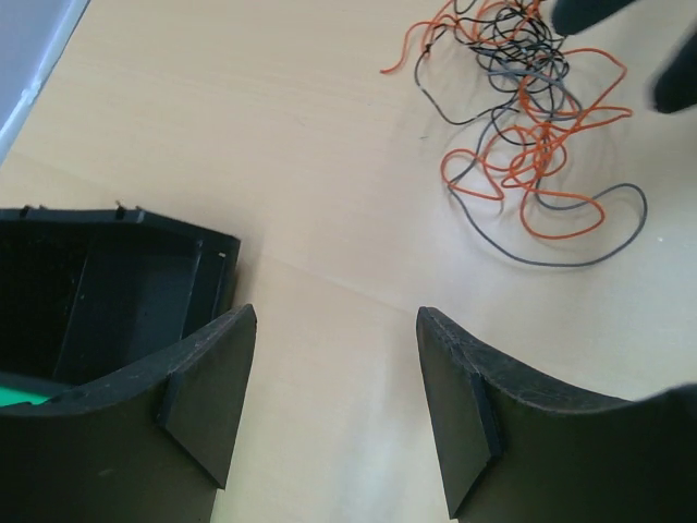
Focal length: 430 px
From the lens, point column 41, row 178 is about 426 mm away.
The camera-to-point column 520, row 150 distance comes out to 285 mm.
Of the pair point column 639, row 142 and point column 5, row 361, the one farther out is point column 5, row 361.
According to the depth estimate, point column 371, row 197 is 311 mm from the camera.
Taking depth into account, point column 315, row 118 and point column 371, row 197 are 88 mm apart.
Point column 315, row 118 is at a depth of 342 mm.
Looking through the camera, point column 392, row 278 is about 292 mm away.
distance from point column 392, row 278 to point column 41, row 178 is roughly 379 mm
